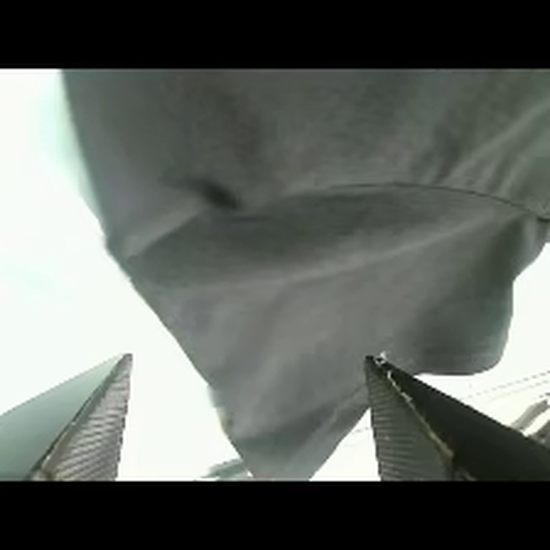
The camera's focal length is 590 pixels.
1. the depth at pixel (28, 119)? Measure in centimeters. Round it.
Somewhere near 12 cm.
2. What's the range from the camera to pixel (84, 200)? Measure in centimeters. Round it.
Estimated at 14 cm.
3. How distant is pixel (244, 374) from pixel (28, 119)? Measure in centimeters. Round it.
About 14 cm, straight-line.
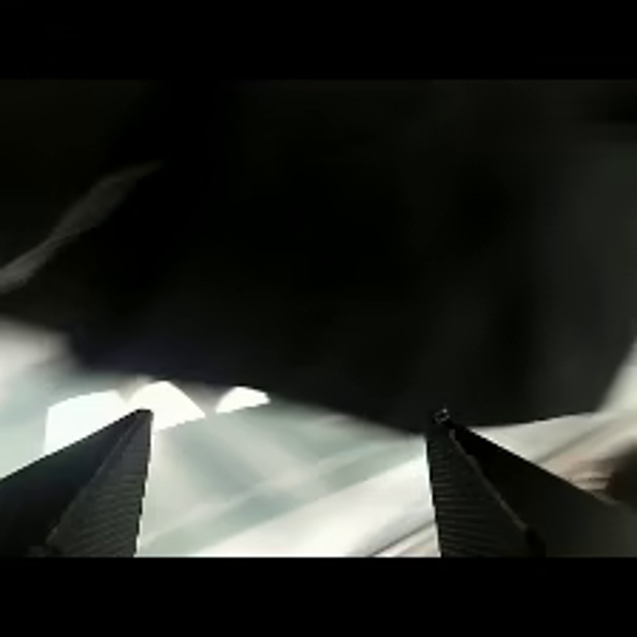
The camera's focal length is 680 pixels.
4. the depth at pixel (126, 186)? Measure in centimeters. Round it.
Somewhere near 20 cm.
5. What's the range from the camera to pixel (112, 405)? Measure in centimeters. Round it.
Estimated at 22 cm.
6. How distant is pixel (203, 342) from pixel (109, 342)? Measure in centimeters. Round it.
About 4 cm, straight-line.
